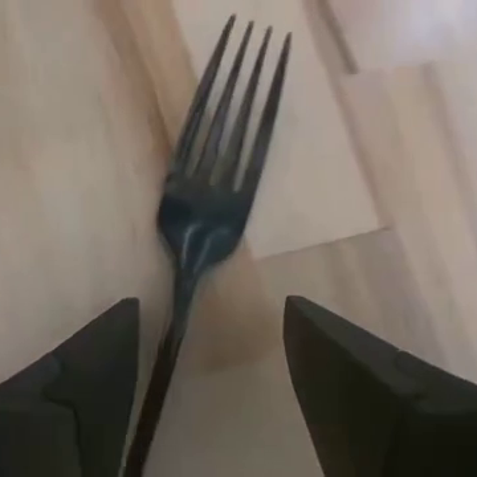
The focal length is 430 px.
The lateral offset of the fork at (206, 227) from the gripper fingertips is three millimetres to the left.
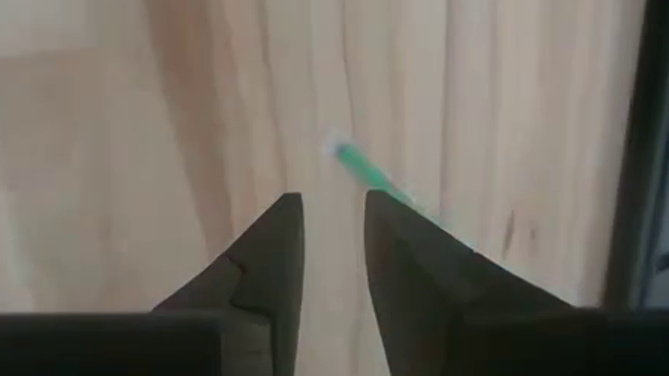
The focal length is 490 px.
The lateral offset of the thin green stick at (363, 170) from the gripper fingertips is twenty-five millimetres to the right.
